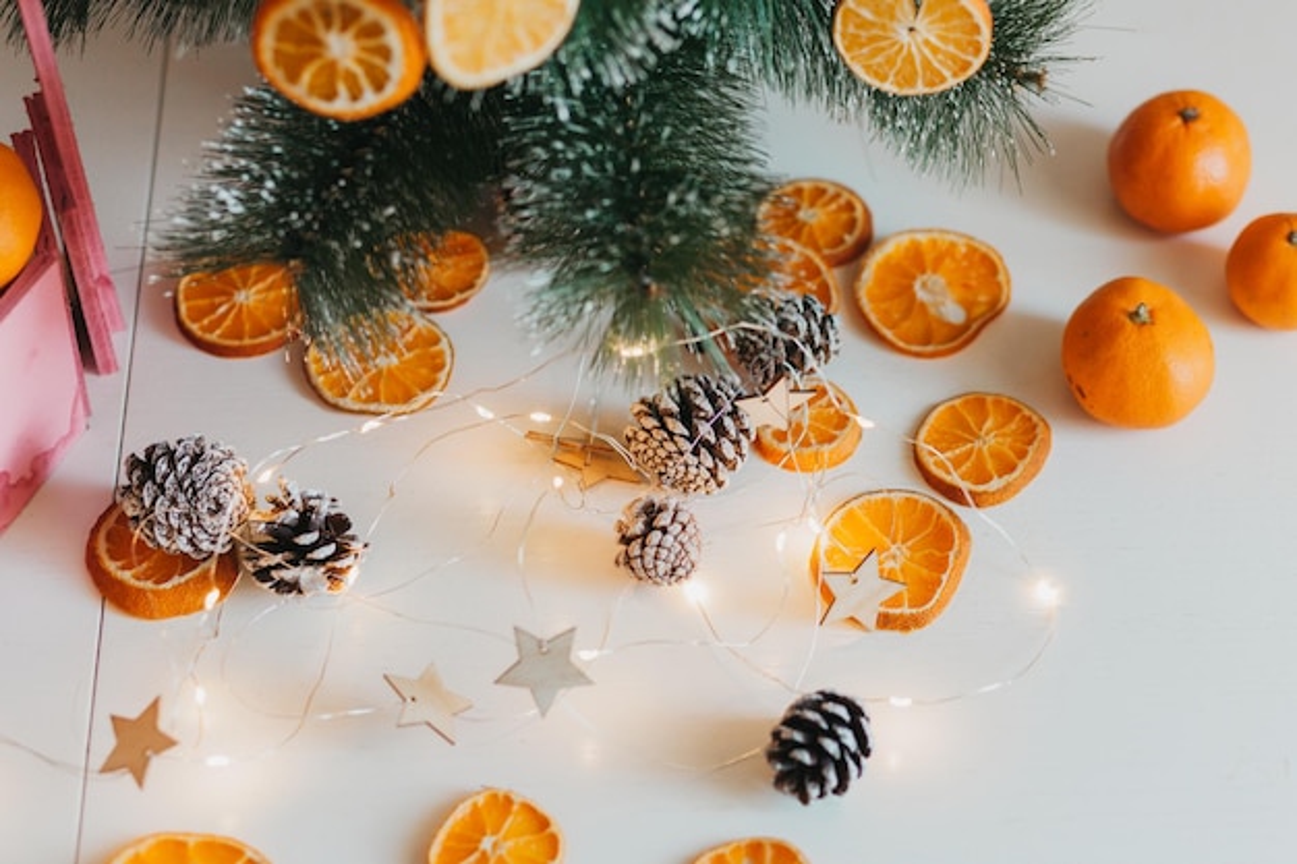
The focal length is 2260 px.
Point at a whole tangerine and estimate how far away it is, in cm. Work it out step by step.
Location: (1138, 355)
Endpoints: (1078, 305), (1196, 405)
Span in pixels = √((1196 - 1078)² + (405 - 305)²) = 155 px
Physical span ≈ 6.2 cm
Depth = focal length · physical span / span in pixels = 2260 · 6.2 / 155 = 90.4 cm
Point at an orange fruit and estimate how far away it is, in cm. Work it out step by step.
Location: (898, 552)
Endpoints: (823, 529), (962, 574)
Span in pixels = √((962 - 823)² + (574 - 529)²) = 146 px
Physical span ≈ 5.7 cm
Depth = focal length · physical span / span in pixels = 2260 · 5.7 / 146 = 88.2 cm
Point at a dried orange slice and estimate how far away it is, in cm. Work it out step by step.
Location: (152, 572)
Endpoints: (85, 548), (224, 597)
Span in pixels = √((224 - 85)² + (597 - 548)²) = 147 px
Physical span ≈ 5.6 cm
Depth = focal length · physical span / span in pixels = 2260 · 5.6 / 147 = 86.1 cm
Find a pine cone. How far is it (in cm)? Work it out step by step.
Location: (187, 496)
Endpoints: (121, 485), (249, 506)
Span in pixels = √((249 - 121)² + (506 - 485)²) = 130 px
Physical span ≈ 4.9 cm
Depth = focal length · physical span / span in pixels = 2260 · 4.9 / 130 = 85.2 cm
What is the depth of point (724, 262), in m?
0.807
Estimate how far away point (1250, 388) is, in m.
0.937
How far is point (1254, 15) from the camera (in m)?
1.068
